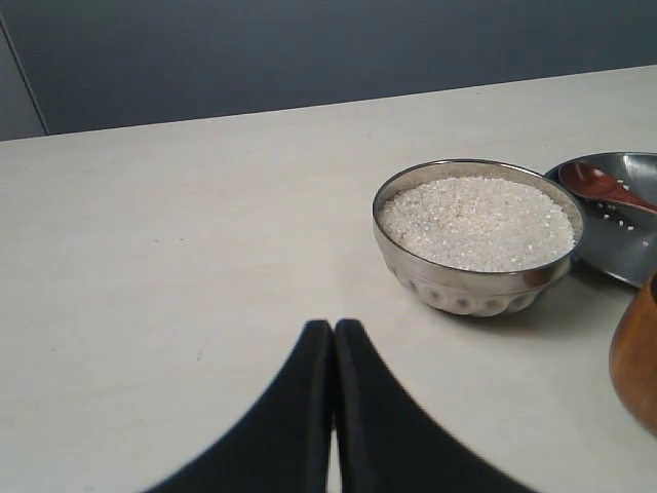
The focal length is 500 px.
[INFO] forward reach from the gripper tips to the plate near <619, 240>: 0.268 m
[INFO] forward reach from the gripper tips to the bowl near <457, 292>: 0.160 m
[INFO] forward reach from the gripper tips to the reddish-brown spoon near <582, 179>: 0.334 m
[INFO] forward reach from the gripper tips to the wooden cup near <632, 353>: 0.117 m
[INFO] required lateral move for the bowl near <457, 292>: Right
[INFO] hand lateral shift for the plate near <619, 240>: Right by 0.227 m
